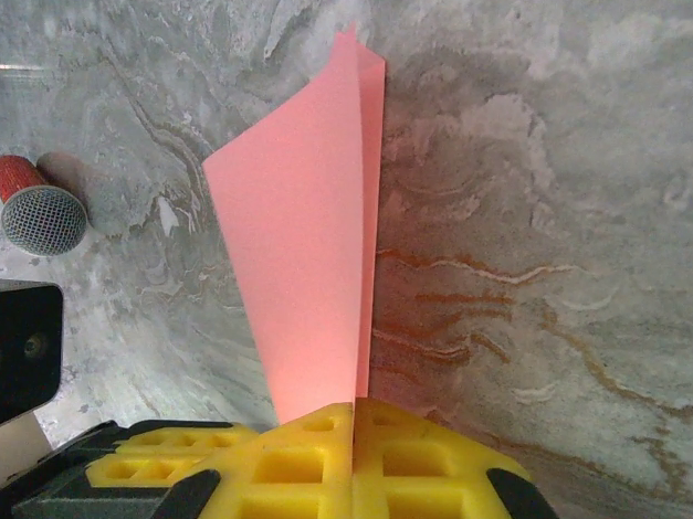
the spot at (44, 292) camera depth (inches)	5.8
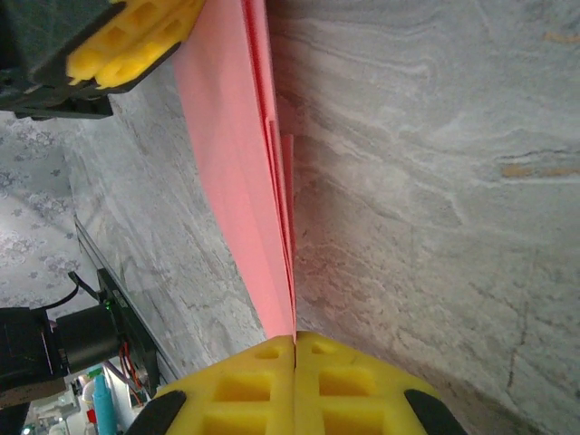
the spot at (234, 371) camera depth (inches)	2.8
